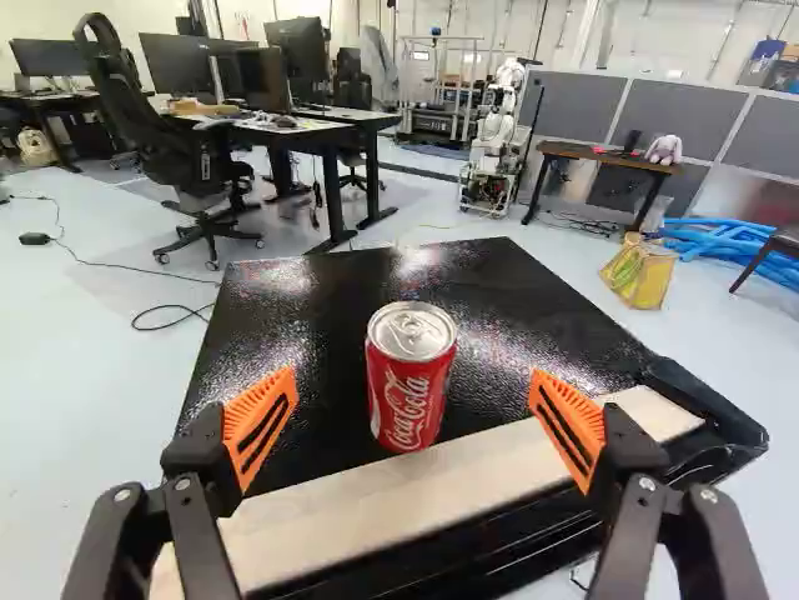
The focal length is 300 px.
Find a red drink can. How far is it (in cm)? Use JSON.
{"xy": [410, 386], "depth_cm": 18.3}
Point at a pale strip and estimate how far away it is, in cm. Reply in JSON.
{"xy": [375, 501], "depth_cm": 19.9}
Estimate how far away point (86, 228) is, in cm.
220.5
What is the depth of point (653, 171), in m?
2.45
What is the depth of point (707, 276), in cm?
224.0
